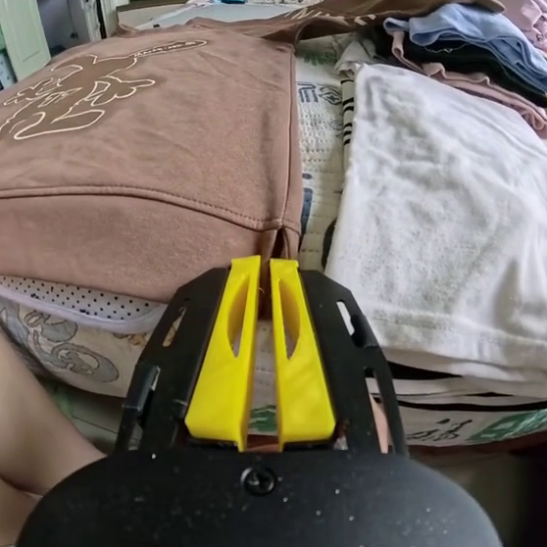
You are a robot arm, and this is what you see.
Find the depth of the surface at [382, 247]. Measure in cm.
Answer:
17.0
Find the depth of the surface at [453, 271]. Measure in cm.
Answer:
15.5
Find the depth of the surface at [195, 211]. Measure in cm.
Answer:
17.4
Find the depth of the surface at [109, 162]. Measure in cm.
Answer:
19.0
